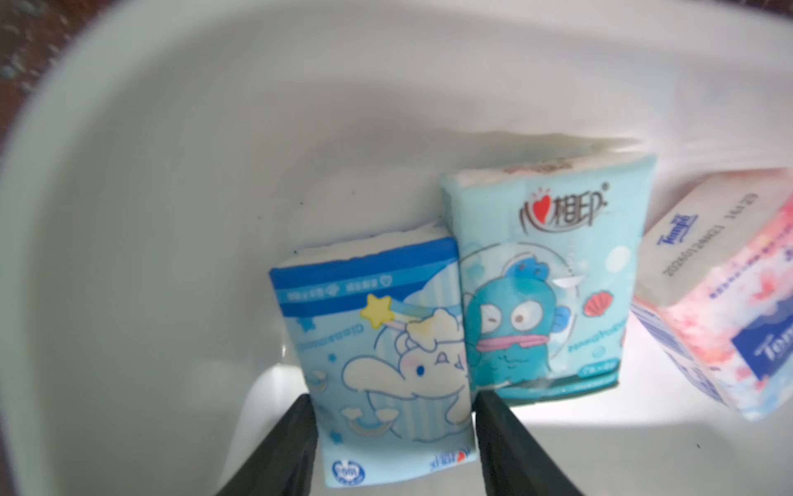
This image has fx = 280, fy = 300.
### Alignment to the light-blue puppy-print pocket tissue packet at column 378, row 343, two components please: lateral and vertical.
Move the gripper 0.5 cm to the left and 3.1 cm up.

### What depth does the camera see the light-blue puppy-print pocket tissue packet at column 378, row 343 at?
The light-blue puppy-print pocket tissue packet at column 378, row 343 sits about 7.7 cm away.

